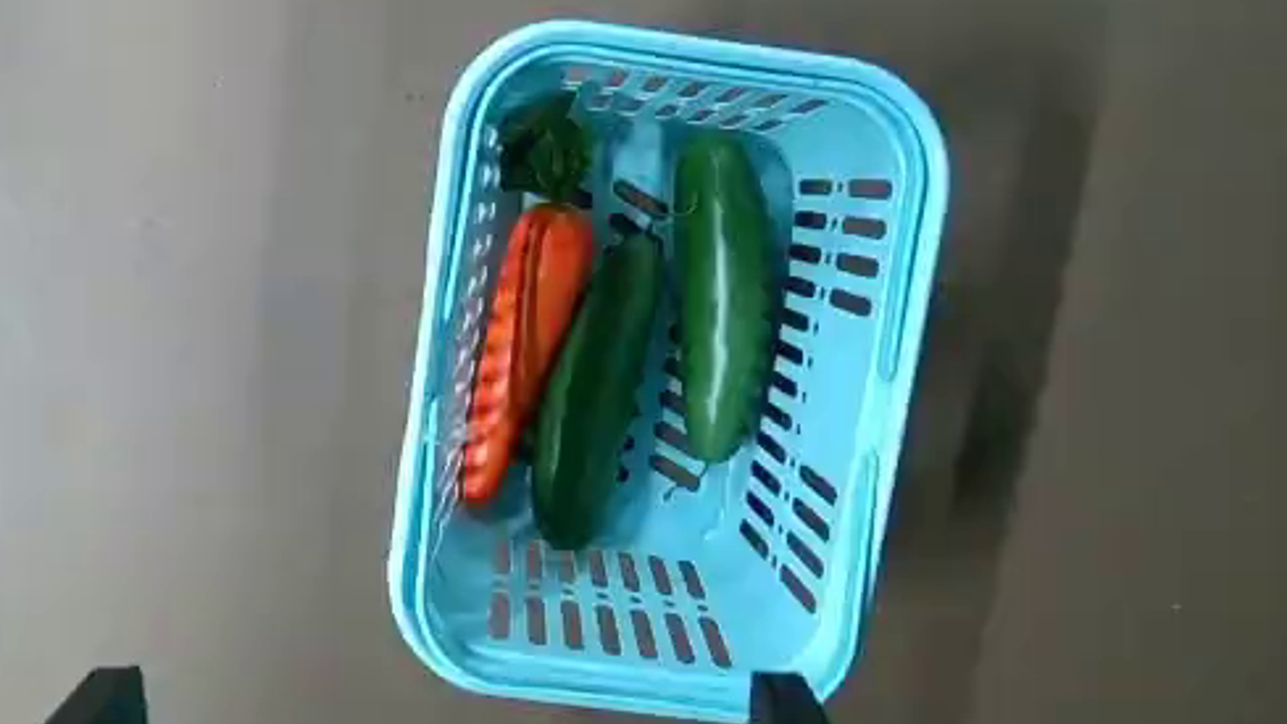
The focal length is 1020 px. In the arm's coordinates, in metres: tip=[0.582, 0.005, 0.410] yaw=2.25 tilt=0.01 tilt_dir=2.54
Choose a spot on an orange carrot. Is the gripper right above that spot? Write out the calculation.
Orange carrot: at (525, 343)
Going straight down, the gripper lands at: (493, 346)
Gap right in the picture: about 0.016 m
Gap up in the picture: about 0.002 m
Picture right, in the arm's axes = (cos(yaw), sin(yaw)) = (cos(2.25), sin(2.25)) = (-0.628, 0.778)
Picture up, in the arm's axes = (-sin(yaw), cos(yaw)) = (-0.778, -0.628)
Move = gap right * picture right + gap up * picture up = 0.016 * (-0.628, 0.778) + 0.002 * (-0.778, -0.628) = (-0.012, 0.011) m
Goal = tip + move = (0.582, 0.005) + (-0.012, 0.011) = (0.570, 0.016) m
Distance to move = sqrt((-0.012)^2 + 0.011^2) = 0.016 m
Lined up (within 0.02 m)? 0.016 < 0.02, so yes
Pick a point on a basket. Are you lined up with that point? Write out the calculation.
Basket: at (680, 359)
Going straight down, the gripper lands at: (493, 346)
Gap right in the picture: about 0.099 m
Gap up in the picture: about -0.009 m
Picture right, in the arm's axes = (cos(yaw), sin(yaw)) = (cos(2.25), sin(2.25)) = (-0.628, 0.778)
Picture up, in the arm's axes = (-sin(yaw), cos(yaw)) = (-0.778, -0.628)
Move = gap right * picture right + gap up * picture up = 0.099 * (-0.628, 0.778) + (-0.009) * (-0.778, -0.628) = (-0.055, 0.083) m
Goal = tip + move = (0.582, 0.005) + (-0.055, 0.083) = (0.527, 0.088) m
Distance to move = sqrt((-0.055)^2 + 0.083^2) = 0.100 m
Lined up (within 0.02 m)? 0.100 >= 0.02, so no
